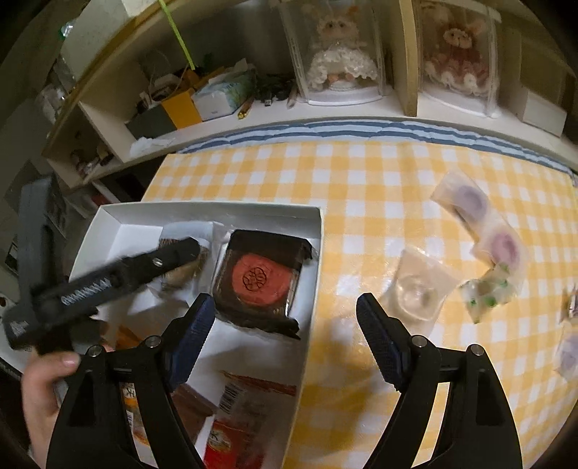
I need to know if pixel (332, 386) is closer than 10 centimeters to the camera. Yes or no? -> no
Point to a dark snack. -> (261, 278)
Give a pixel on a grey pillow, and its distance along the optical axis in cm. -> There isn't a grey pillow in this view.
